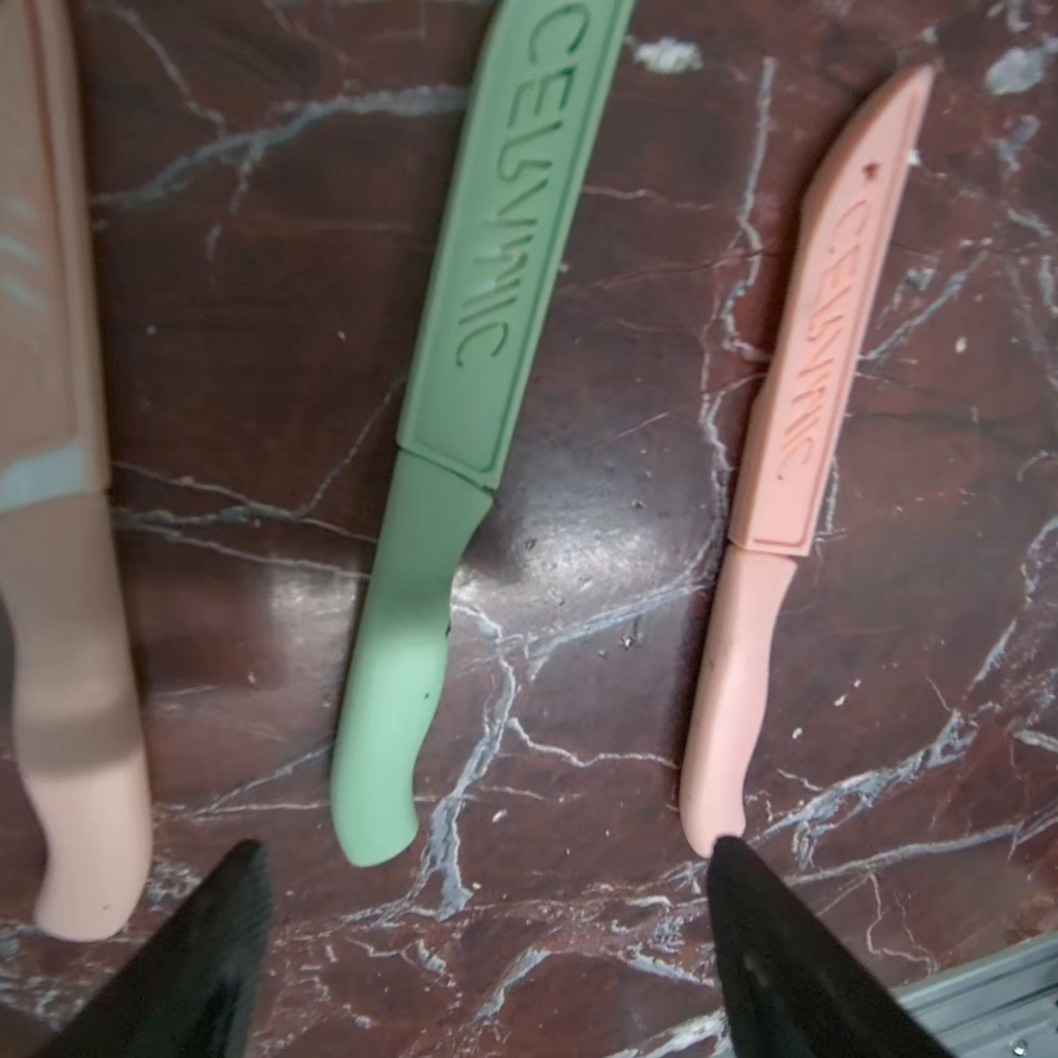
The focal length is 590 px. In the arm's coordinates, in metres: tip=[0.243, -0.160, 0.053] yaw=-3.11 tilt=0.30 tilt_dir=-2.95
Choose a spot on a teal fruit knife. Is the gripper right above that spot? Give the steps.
Teal fruit knife: pixel (549, 53)
Where the gripper would land: (441, 724)
Offset right in the picture ≈ 0.020 m
Offset up in the picture ≈ 0.108 m
Picture right, in the arm's axes = (cos(yaw), sin(yaw)) = (cos(-3.11), sin(-3.11)) = (-1.000, -0.032)
Picture up, in the arm's axes = (-sin(yaw), cos(yaw)) = (0.032, -1.000)
Move = offset right × picture right + offset up × picture up = 0.020 × (-1.000, -0.032) + 0.108 × (0.032, -1.000) = (-0.017, -0.109) m
Goal = tip + move = (0.243, -0.160) + (-0.017, -0.109) = (0.226, -0.269) m
Length of the move = √((-0.017)² + (-0.109)²) = 0.110 m
Lined up (within 0.02 m)? 0.110 ≥ 0.02, so no
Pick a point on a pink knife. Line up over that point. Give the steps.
Pink knife: pixel (854, 192)
Where the gripper would land: (441, 724)
Offset right in the picture ≈ 0.079 m
Offset up in the picture ≈ 0.092 m
Picture right, in the arm's axes = (cos(yaw), sin(yaw)) = (cos(-3.11), sin(-3.11)) = (-1.000, -0.032)
Picture up, in the arm's axes = (-sin(yaw), cos(yaw)) = (0.032, -1.000)
Move = offset right × picture right + offset up × picture up = 0.079 × (-1.000, -0.032) + 0.092 × (0.032, -1.000) = (-0.076, -0.095) m
Goal = tip + move = (0.243, -0.160) + (-0.076, -0.095) = (0.167, -0.255) m
Length of the move = √((-0.076)² + (-0.095)²) = 0.122 m
Lined up to begin with (within 0.02 m)? 0.122 ≥ 0.02, so no
